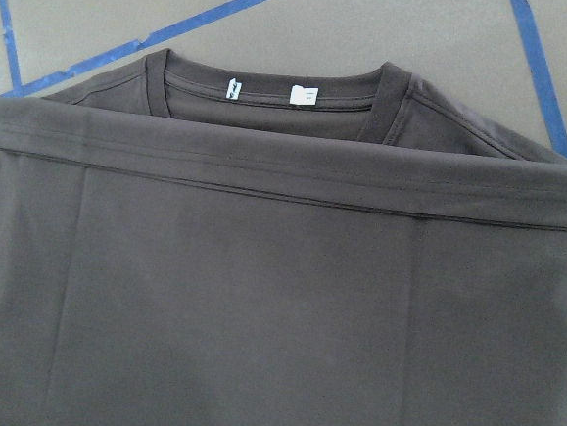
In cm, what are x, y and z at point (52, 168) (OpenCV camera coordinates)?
(-19.0, -3.6, 37.8)

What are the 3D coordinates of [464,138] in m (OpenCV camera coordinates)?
(0.113, -0.047, 0.280)

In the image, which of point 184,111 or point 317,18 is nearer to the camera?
point 317,18

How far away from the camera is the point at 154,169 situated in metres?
0.346

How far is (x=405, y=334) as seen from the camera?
0.936 feet

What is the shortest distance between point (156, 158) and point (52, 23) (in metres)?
0.161

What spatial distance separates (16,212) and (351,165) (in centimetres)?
28.8

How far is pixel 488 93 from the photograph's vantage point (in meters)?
0.277

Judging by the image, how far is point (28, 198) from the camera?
38.5 centimetres

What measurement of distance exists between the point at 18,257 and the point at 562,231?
1.332 feet

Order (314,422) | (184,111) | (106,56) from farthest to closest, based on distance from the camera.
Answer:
(106,56) > (184,111) > (314,422)

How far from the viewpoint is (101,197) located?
36.1 cm

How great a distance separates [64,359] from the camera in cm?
36.5

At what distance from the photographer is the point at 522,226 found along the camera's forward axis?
26.7 cm

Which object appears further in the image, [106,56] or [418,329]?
[106,56]

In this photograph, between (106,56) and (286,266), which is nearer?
(286,266)

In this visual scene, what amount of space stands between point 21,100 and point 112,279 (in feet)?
0.581

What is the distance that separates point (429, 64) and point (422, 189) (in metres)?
0.082

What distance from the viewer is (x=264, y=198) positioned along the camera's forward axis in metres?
0.317

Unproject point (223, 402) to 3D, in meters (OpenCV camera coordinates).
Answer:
(-0.041, 0.132, 0.318)

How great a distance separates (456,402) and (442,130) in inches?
6.63

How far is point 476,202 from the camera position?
272 mm

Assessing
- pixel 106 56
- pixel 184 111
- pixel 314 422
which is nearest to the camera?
pixel 314 422
